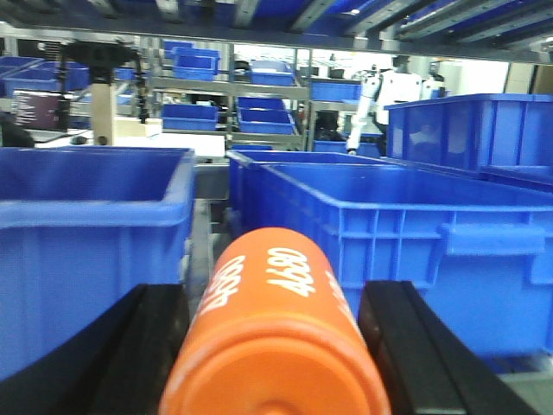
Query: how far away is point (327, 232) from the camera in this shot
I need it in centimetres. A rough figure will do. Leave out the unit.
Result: 41
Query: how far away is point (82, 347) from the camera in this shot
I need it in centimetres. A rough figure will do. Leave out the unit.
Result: 8
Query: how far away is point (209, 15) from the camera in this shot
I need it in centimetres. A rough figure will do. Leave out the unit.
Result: 106
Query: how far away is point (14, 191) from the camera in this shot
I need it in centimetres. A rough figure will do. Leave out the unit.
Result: 70
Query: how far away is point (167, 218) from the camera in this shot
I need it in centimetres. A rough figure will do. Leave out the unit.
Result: 31
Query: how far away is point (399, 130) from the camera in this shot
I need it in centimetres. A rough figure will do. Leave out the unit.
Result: 120
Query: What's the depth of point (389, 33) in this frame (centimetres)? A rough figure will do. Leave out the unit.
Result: 115
